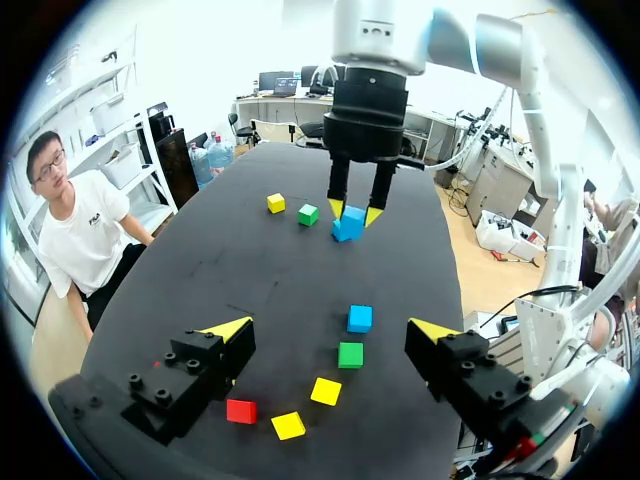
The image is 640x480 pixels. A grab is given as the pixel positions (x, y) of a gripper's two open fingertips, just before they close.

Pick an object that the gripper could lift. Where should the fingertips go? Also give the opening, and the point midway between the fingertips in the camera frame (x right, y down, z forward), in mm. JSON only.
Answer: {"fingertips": [[289, 217], [326, 222]], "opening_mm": 79, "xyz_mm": [-47, -52, 440]}

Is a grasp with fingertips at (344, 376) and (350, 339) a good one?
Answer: Yes

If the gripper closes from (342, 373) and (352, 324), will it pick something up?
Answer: No

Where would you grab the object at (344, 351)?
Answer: [[329, 357], [367, 357]]

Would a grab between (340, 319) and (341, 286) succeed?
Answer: No

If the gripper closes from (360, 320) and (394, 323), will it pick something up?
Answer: No

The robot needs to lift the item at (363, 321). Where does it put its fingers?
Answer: [[340, 320], [375, 323]]

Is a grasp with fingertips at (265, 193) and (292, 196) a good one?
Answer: No

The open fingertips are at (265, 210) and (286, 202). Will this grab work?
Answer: Yes

